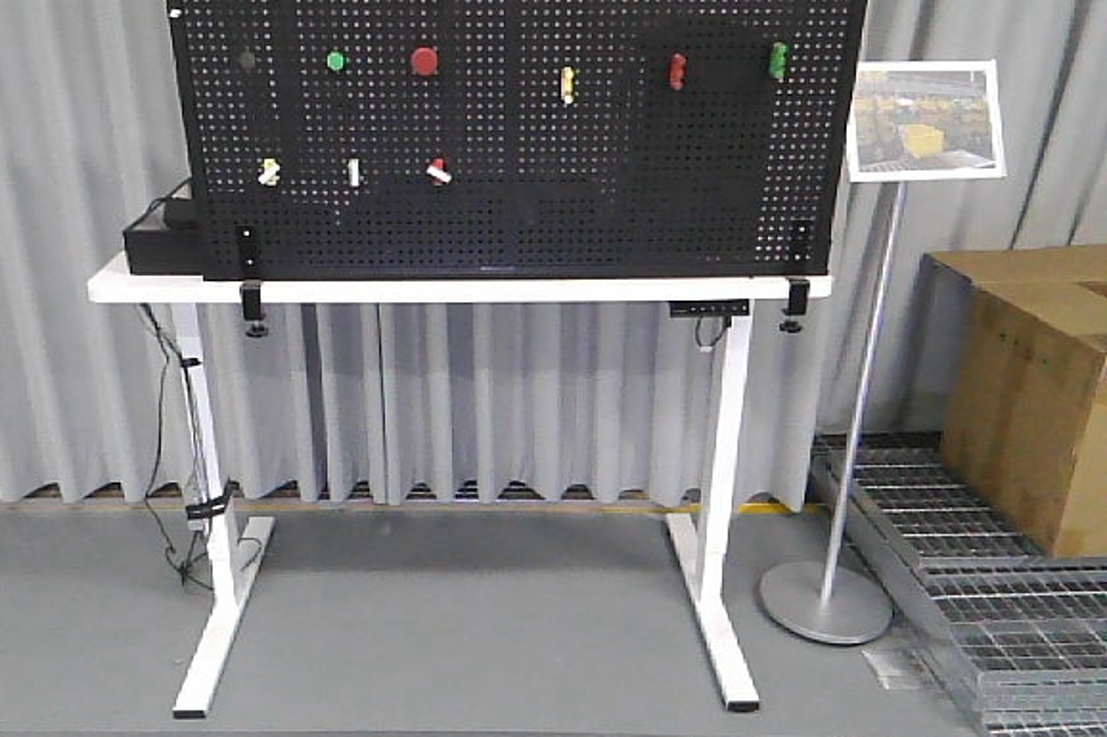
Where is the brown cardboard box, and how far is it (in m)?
(1014, 337), 1.944 m
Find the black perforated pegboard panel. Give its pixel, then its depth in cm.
(372, 125), 138.5 cm
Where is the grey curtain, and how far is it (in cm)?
(23, 111), 210.7 cm
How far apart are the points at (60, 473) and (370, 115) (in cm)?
162.6
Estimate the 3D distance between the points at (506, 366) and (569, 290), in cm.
84.7
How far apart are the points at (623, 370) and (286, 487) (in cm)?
93.7
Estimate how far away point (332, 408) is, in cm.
235.6
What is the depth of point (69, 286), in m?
2.334
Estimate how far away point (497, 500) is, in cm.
244.0
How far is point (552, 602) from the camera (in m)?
2.163
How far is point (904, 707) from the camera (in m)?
1.853
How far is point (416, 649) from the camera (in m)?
2.012
